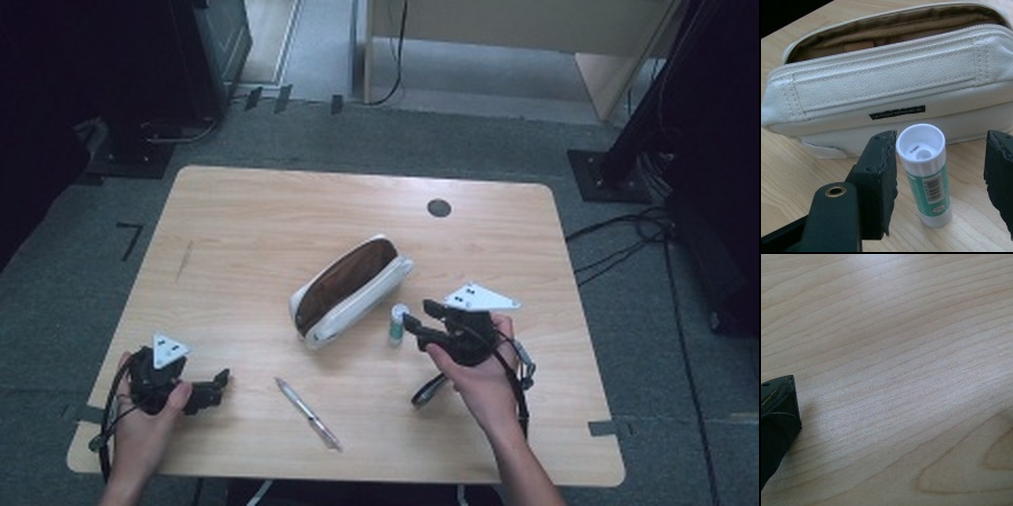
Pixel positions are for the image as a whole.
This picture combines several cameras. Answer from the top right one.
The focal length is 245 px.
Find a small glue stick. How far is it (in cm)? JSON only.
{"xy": [926, 174], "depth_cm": 12.6}
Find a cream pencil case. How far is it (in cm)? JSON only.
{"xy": [897, 84], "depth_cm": 15.4}
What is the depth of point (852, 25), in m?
0.20
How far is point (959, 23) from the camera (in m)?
0.20
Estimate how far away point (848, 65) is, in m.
0.15
